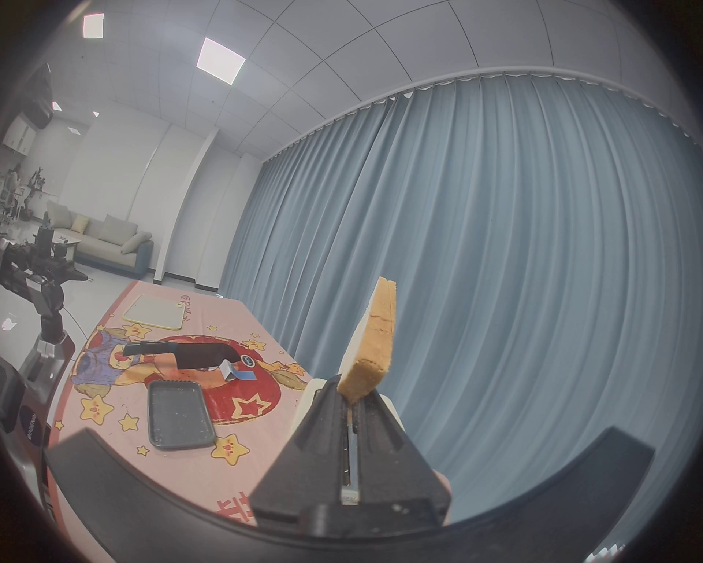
extra depth of the surface at (272, 134) over the surface at (488, 235) (centimeters): 175.4
the surface at (329, 250) depth value (centimeters): 134.0
the surface at (302, 234) depth (from camera) (centimeters): 166.5
the surface at (507, 357) depth (from camera) (centimeters): 58.2
closer: the surface at (461, 243) or the surface at (195, 335): surface at (195, 335)
